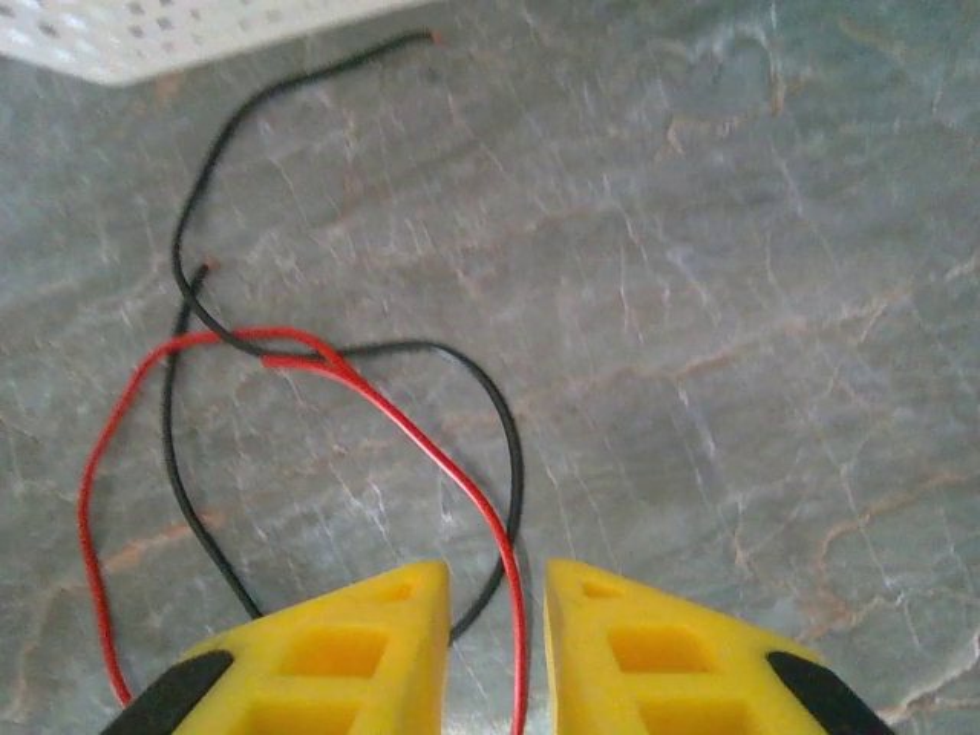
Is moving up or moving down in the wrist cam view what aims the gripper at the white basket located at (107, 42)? Up.
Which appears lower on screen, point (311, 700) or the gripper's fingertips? Point (311, 700).
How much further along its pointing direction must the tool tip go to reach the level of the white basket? Roughly 5.9in.
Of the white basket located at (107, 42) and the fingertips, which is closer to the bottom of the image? The fingertips.
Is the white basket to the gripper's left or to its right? Left.
